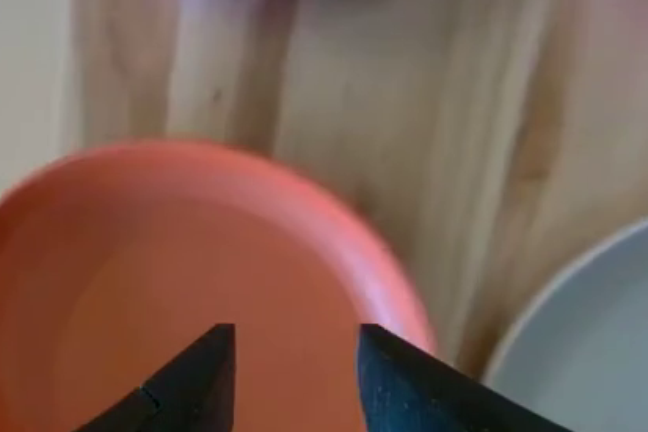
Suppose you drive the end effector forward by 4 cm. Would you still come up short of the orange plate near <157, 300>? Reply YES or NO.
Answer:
YES
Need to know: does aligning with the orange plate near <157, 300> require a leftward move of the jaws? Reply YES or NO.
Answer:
YES
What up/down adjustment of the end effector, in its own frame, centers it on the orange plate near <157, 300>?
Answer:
3.5 cm down
